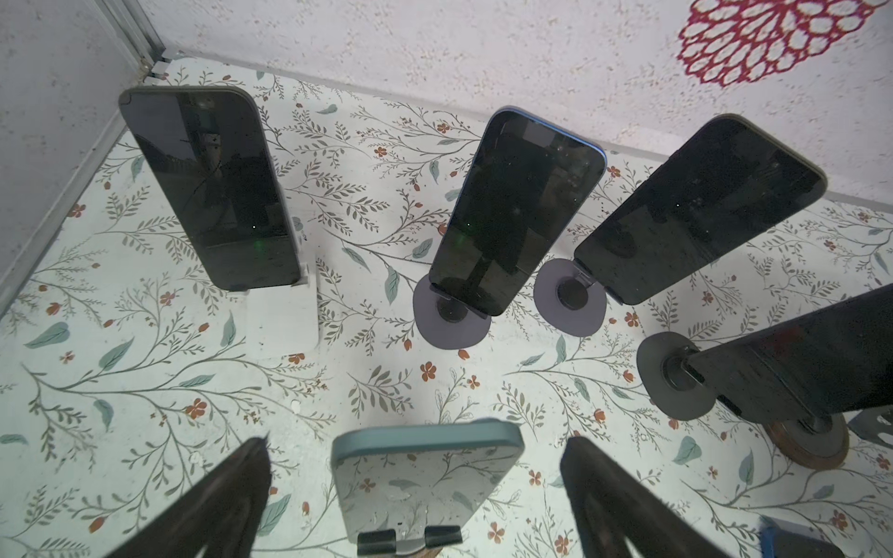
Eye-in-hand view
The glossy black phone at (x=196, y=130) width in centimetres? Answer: 7.5
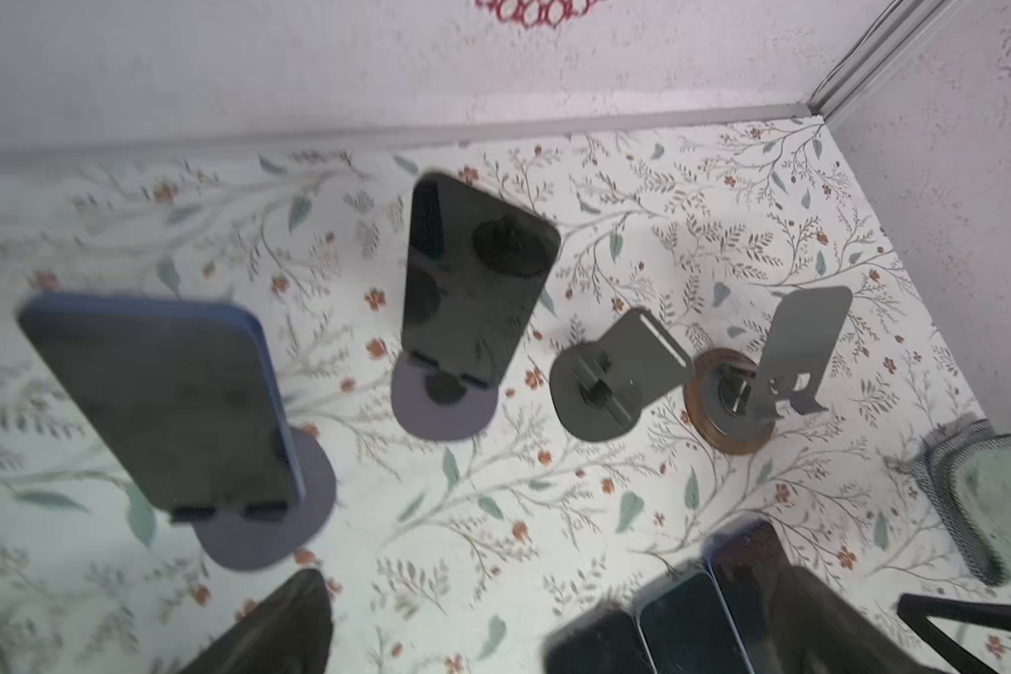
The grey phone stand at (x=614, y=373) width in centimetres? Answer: 6.1
